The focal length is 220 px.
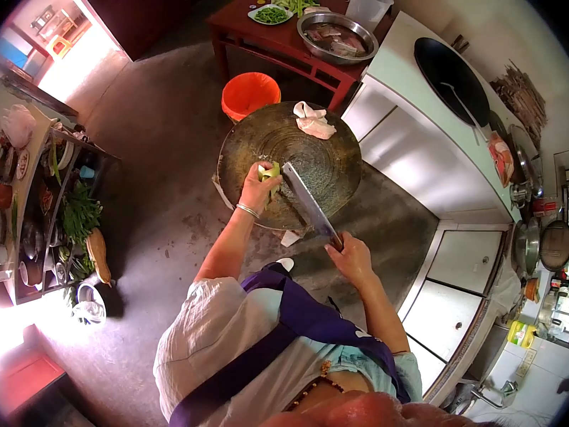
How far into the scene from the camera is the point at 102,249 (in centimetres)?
116.5

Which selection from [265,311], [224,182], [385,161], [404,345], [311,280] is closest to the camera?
[265,311]

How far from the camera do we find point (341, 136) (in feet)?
2.02

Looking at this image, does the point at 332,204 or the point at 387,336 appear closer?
the point at 387,336

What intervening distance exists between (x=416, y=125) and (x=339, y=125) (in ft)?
1.49

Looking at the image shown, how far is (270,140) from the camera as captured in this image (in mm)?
591

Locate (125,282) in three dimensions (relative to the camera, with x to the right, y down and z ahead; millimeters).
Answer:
(-1156, 486, 1223)

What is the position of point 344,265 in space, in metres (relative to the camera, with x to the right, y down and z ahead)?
(0.124, 0.107, 0.431)

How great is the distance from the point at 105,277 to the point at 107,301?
7.85 inches

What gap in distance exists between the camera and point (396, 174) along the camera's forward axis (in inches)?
52.37

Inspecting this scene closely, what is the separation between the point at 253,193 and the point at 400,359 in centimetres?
45.4

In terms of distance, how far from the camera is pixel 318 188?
592 mm

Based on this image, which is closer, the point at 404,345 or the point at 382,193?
the point at 404,345

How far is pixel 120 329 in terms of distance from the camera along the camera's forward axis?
1.20 metres

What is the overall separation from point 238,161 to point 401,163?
104.1 centimetres

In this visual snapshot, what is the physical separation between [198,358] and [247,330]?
0.221 feet

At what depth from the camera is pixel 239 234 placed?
17.98 inches

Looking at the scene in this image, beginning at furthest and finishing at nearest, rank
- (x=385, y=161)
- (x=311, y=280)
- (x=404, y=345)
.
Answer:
(x=311, y=280) → (x=385, y=161) → (x=404, y=345)

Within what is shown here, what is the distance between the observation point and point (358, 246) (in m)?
0.44

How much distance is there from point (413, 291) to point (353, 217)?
0.74 m

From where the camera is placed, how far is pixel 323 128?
564 mm

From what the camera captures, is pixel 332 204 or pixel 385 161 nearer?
pixel 332 204

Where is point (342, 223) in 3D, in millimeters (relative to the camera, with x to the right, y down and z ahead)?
(398, 66, 1477)
